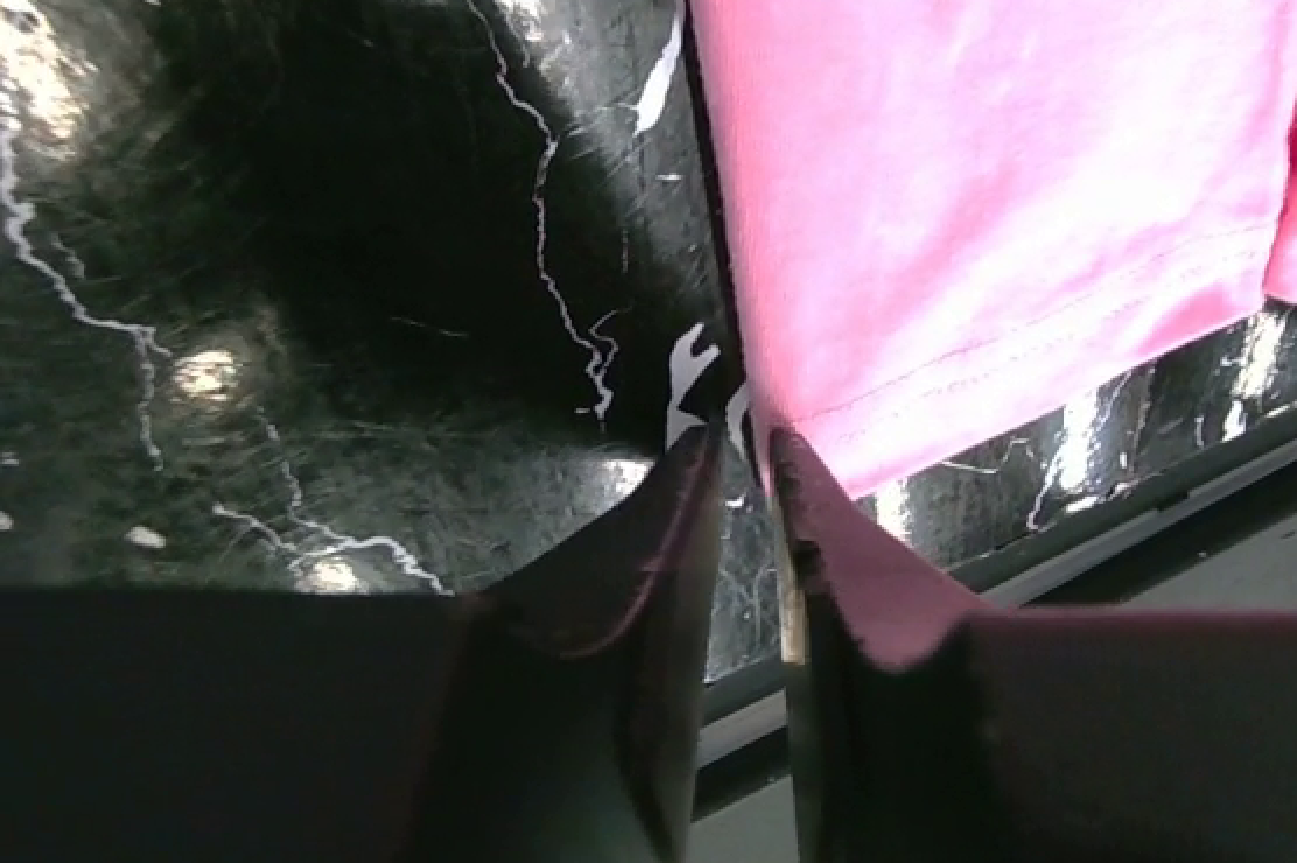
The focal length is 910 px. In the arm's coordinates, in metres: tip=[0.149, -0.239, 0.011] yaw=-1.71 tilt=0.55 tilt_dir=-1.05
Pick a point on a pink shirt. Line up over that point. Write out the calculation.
Pink shirt: pixel (1004, 73)
Going straight down, the gripper lands at: (725, 438)
Gap right in the picture: about 0.043 m
Gap up in the picture: about 0.058 m
Picture right, in the arm's axes = (cos(yaw), sin(yaw)) = (cos(-1.71), sin(-1.71)) = (-0.139, -0.990)
Picture up, in the arm's axes = (-sin(yaw), cos(yaw)) = (0.990, -0.139)
Move = gap right * picture right + gap up * picture up = 0.043 * (-0.139, -0.990) + 0.058 * (0.990, -0.139) = (0.051, -0.051) m
Goal = tip + move = (0.149, -0.239) + (0.051, -0.051) = (0.200, -0.290) m
Length of the move = sqrt(0.051^2 + (-0.051)^2) = 0.072 m
Already lined up (within 0.02 m)? 0.072 >= 0.02, so no
